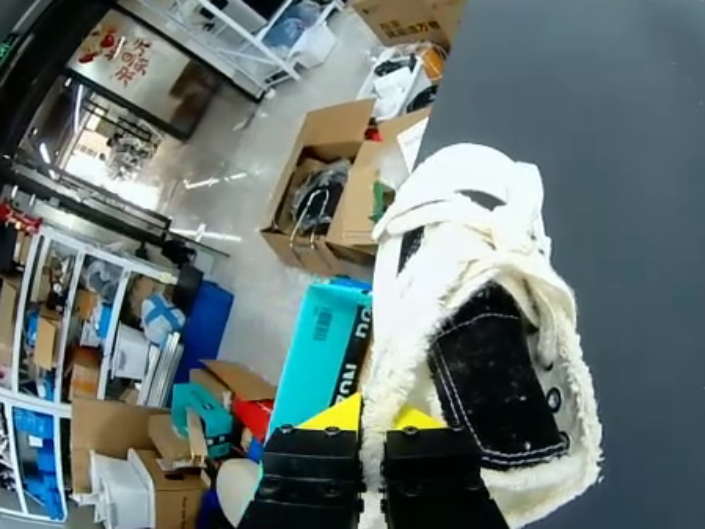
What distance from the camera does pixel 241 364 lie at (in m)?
1.850

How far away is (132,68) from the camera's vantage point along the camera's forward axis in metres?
2.021

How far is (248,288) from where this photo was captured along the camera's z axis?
2044mm

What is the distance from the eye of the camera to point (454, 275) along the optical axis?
116 millimetres

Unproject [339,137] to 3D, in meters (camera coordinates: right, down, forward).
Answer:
(-0.061, -0.566, 1.403)

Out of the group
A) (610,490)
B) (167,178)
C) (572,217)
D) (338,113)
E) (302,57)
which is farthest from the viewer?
(167,178)

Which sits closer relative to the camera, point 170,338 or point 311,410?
point 311,410

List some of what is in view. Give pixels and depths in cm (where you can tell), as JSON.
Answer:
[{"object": "shoebox", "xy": [325, 355], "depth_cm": 40.0}, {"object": "shoe", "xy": [489, 302]}]

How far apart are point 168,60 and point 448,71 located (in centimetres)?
292.7

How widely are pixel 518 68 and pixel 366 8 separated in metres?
1.465

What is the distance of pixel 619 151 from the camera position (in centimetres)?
32.1

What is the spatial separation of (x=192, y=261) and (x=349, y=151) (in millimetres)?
1637

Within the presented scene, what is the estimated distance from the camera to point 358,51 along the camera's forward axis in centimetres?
229.5

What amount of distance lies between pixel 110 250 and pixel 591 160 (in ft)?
8.227

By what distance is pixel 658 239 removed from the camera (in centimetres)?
26.6

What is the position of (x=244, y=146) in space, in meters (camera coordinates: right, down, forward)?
(-1.020, -1.100, 2.855)

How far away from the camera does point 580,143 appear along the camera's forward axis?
0.361m
